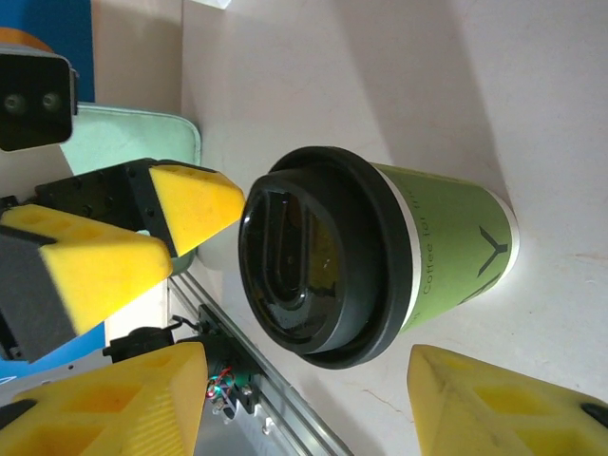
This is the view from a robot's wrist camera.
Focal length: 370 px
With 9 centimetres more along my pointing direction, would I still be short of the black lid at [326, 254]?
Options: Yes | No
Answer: No
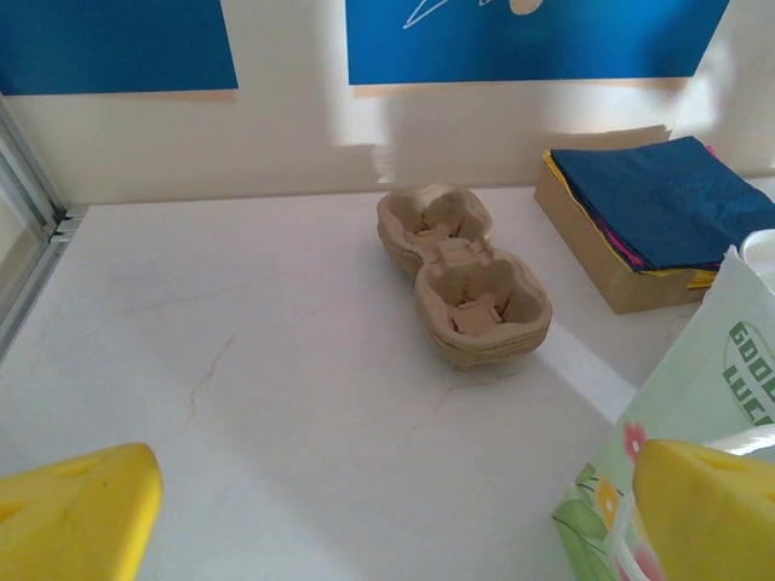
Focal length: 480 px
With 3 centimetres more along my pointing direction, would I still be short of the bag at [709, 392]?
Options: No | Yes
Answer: Yes
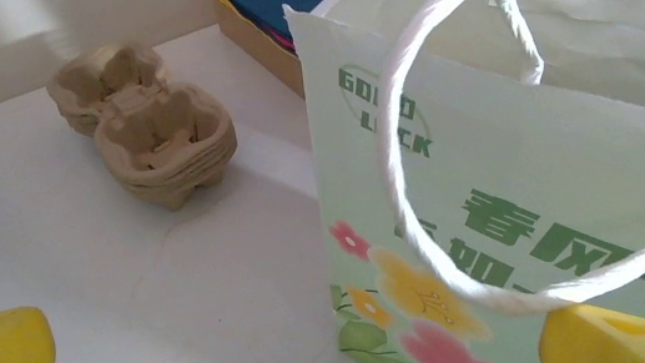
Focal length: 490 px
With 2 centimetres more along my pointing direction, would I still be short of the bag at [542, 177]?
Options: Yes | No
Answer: Yes
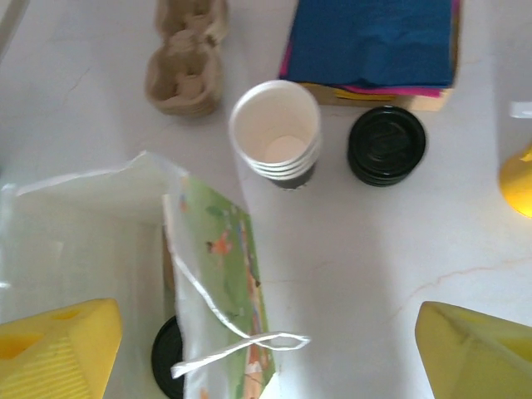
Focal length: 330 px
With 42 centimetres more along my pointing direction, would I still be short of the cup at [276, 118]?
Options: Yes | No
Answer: No
